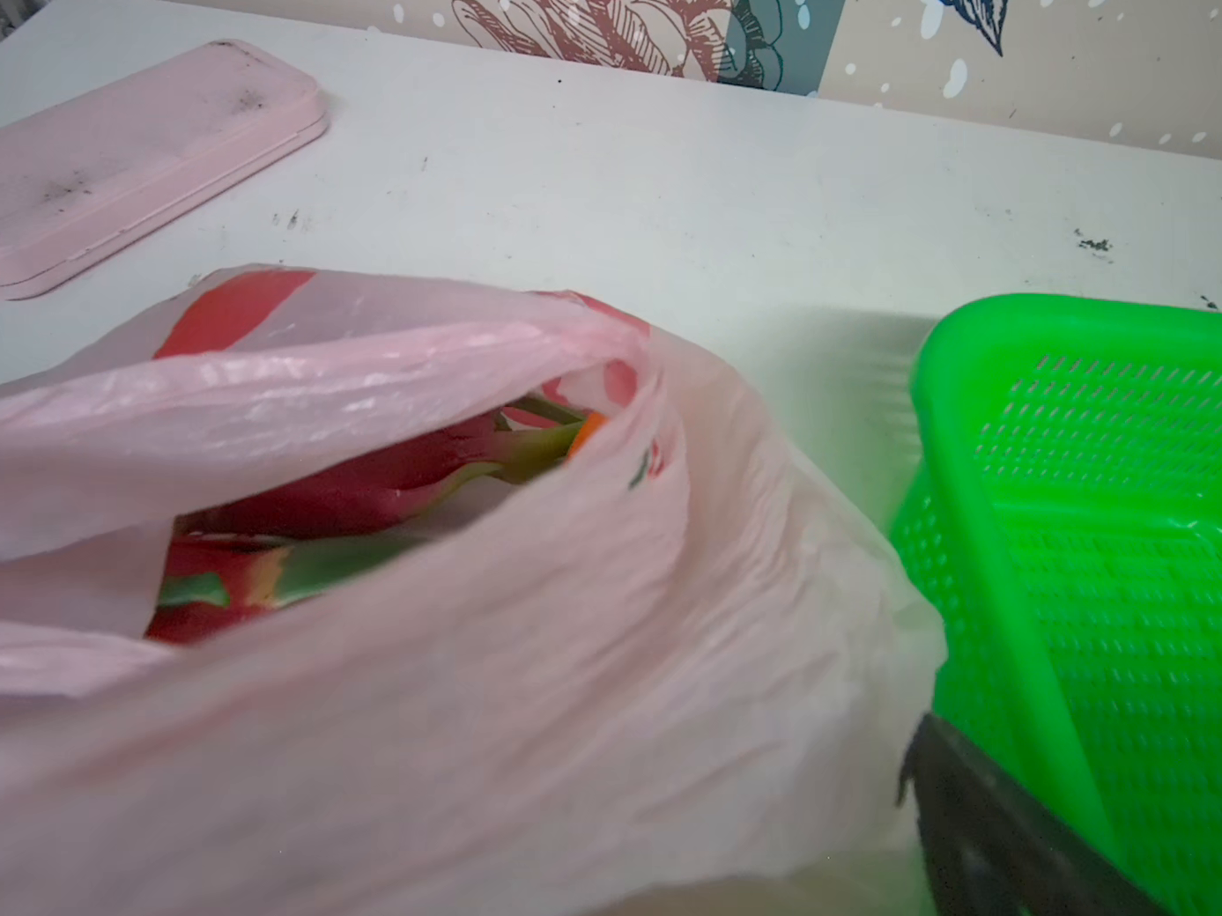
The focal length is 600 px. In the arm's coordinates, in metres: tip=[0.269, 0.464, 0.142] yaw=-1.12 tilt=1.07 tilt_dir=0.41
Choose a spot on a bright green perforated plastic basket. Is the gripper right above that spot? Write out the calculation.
Bright green perforated plastic basket: pixel (1185, 525)
Going straight down, the gripper lands at: (588, 804)
Offset right in the image ≈ 0.298 m
Offset up in the image ≈ 0.111 m
Image right, in the arm's axes = (cos(yaw), sin(yaw)) = (cos(-1.12), sin(-1.12)) = (0.436, -0.900)
Image up, in the arm's axes = (-sin(yaw), cos(yaw)) = (0.900, 0.436)
Move = offset right · image right + offset up · image up = 0.298 · (0.436, -0.900) + 0.111 · (0.900, 0.436) = (0.230, -0.220) m
Goal = tip + move = (0.269, 0.464) + (0.230, -0.220) = (0.499, 0.244) m
Distance to move = √(0.230² + (-0.220)²) = 0.318 m
Lined up (within 0.02 m)? 0.318 ≥ 0.02, so no
